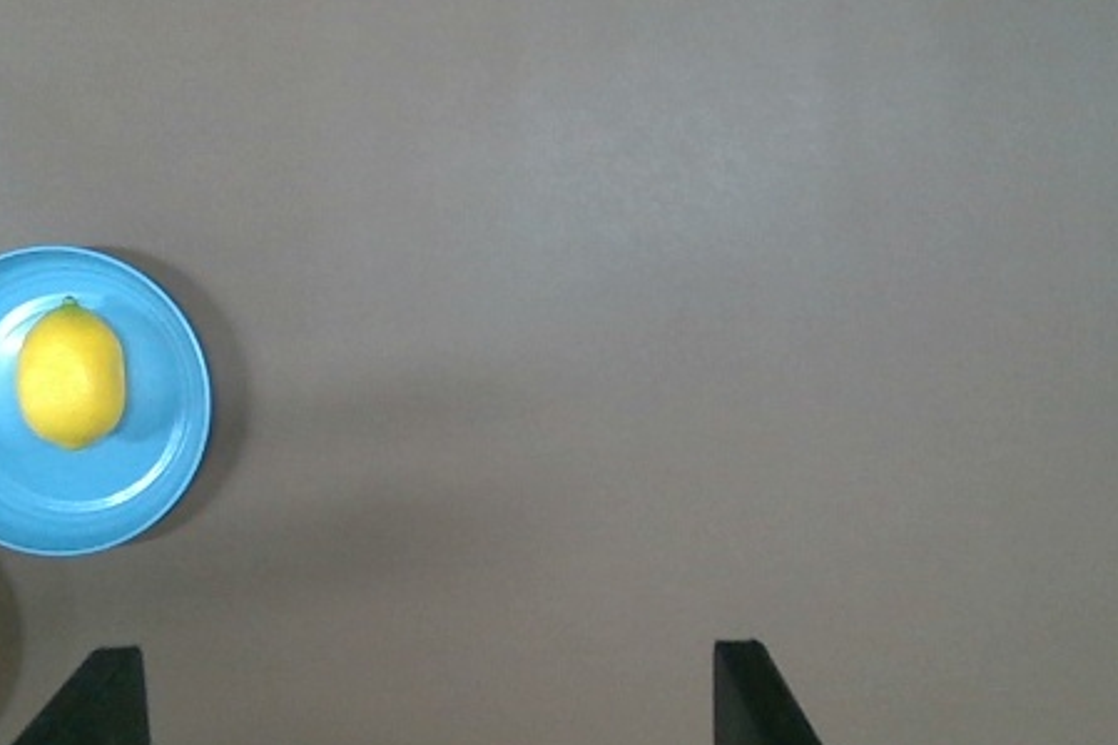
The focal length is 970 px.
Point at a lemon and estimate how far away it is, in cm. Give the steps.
Pixel: (73, 357)
Opposite edges: (69, 300), (69, 447)
Apparent size = 447 - 300 = 147 px
Real size ≈ 9.0 cm
Depth = focal length × real size / apparent size = 970 × 9.0 / 147 = 59.4 cm
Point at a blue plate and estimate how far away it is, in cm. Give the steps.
Pixel: (28, 494)
Opposite edges: (56, 247), (56, 554)
Apparent size = 554 - 247 = 307 px
Real size ≈ 19.6 cm
Depth = focal length × real size / apparent size = 970 × 19.6 / 307 = 61.9 cm
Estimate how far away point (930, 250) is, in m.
0.625
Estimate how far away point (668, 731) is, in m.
0.641
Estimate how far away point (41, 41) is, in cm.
62.5
